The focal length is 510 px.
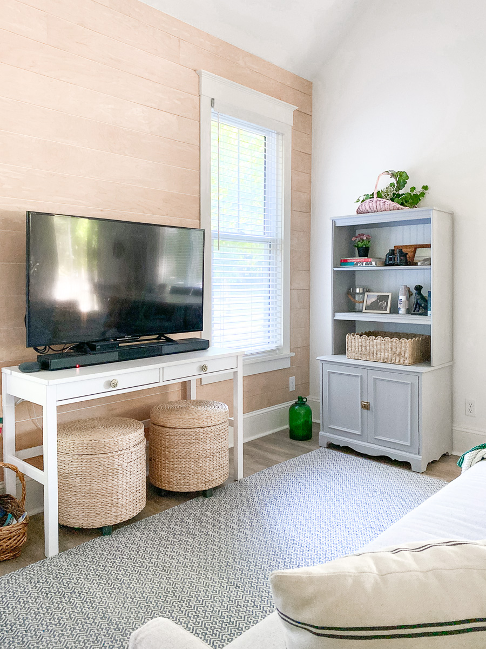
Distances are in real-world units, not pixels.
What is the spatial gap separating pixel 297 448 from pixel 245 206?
1.77 metres

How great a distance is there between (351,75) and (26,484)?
3602 mm

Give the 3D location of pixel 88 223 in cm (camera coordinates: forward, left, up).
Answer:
(250, 76, 50)

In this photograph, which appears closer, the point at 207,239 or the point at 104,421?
the point at 104,421

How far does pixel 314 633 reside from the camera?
62cm

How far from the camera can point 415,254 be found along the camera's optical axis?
11.4ft

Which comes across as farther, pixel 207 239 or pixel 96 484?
pixel 207 239

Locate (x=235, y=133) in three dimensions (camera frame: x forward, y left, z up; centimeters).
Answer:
(358, 5, 134)

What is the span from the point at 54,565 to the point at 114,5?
2.83 meters

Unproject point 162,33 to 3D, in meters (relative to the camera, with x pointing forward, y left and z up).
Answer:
(3.05, 0.48, 1.74)

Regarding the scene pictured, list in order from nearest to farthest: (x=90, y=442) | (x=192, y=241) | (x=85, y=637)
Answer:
(x=85, y=637) < (x=90, y=442) < (x=192, y=241)

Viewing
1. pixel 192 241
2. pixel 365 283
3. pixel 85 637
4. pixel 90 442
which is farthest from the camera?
pixel 365 283

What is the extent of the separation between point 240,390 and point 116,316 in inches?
33.2

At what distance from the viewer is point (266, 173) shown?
386cm

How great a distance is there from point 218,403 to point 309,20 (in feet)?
9.24

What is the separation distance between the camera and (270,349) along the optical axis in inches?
154

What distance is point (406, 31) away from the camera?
141 inches

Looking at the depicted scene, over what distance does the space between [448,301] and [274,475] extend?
163 cm

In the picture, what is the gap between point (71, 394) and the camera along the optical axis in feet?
7.23

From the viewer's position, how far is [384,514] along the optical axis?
255cm

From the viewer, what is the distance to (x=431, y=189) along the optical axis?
11.6 feet

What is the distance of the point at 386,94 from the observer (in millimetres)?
3721

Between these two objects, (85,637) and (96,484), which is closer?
(85,637)
